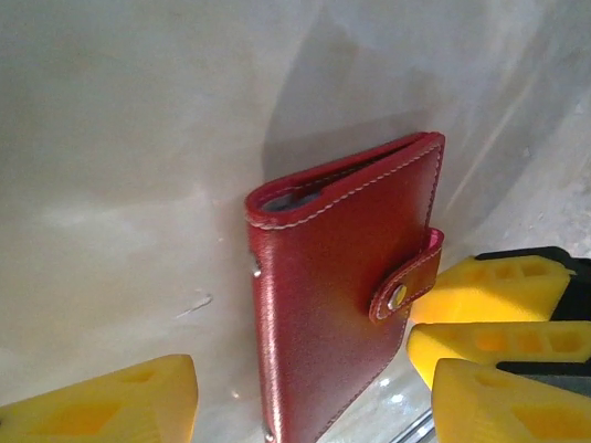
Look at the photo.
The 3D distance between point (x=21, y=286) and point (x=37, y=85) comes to 3.8 centimetres.
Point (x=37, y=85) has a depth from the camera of 7.0 centimetres.
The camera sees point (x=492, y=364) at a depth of 13.7 centimetres.
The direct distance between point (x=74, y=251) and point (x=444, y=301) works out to 14.8 centimetres.
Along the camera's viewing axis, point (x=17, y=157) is 7.2 centimetres out.
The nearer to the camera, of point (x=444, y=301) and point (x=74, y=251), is point (x=74, y=251).
